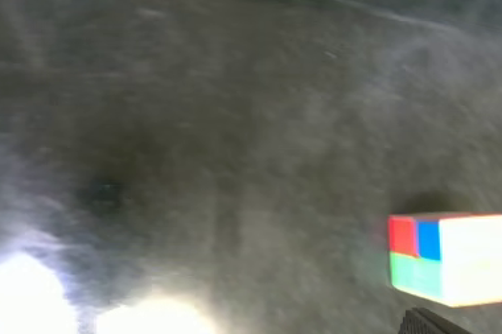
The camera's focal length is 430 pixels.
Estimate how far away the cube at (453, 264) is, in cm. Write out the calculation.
Real span ≈ 5.6 cm
Opposite edges: (453, 214), (453, 306)
Span in pixels = 306 - 214 = 92 px
Distance from the camera = focal length · real span / span in pixels = 430 · 5.6 / 92 = 26.2 cm
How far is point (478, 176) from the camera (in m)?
0.321
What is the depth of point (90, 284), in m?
0.256
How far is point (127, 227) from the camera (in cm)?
26.3
